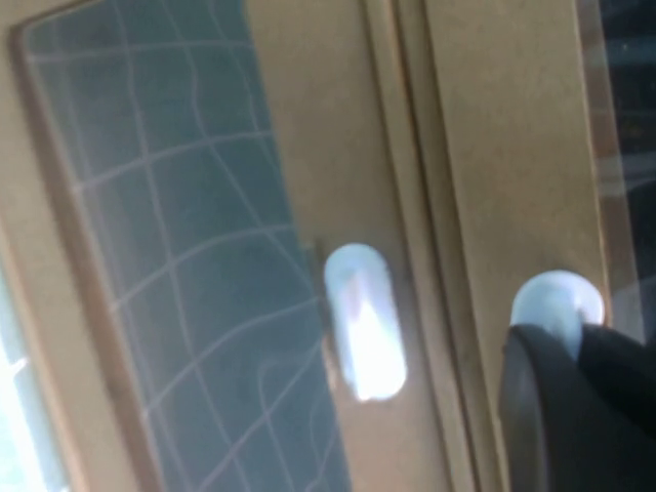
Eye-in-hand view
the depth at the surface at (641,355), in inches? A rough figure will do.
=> 4 inches.
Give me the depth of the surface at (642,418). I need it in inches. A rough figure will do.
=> 3 inches.
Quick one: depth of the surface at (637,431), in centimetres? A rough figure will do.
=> 7 centimetres.
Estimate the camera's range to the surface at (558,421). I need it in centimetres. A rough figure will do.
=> 7 centimetres.
